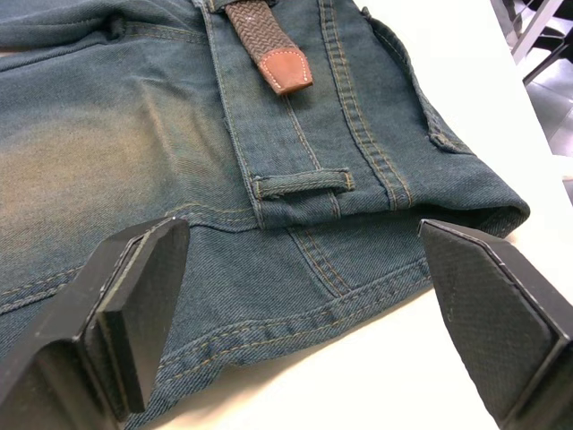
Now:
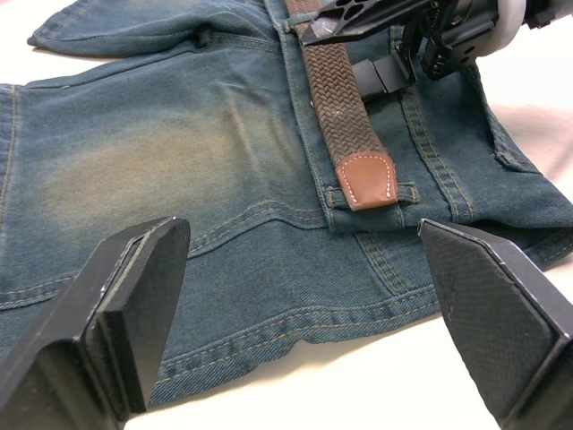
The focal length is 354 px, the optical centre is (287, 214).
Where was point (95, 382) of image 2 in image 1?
on the gripper
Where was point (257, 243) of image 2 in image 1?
hidden
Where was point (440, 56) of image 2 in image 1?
moved
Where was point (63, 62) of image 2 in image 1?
out of view
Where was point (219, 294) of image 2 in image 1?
hidden
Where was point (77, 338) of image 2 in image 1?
on the gripper
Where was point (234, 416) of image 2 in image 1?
out of view
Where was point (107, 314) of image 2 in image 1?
on the gripper
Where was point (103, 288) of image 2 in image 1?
on the gripper
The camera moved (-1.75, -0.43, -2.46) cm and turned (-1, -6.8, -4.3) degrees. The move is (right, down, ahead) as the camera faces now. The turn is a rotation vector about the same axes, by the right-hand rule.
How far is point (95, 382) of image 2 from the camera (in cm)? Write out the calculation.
Match in image 1: it moves with the camera, so can't triangulate
Depth by eye ≈ 5.9 cm
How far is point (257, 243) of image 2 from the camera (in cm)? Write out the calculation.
Match in image 1: hidden, so can't triangulate
Depth by eye ≈ 20.5 cm
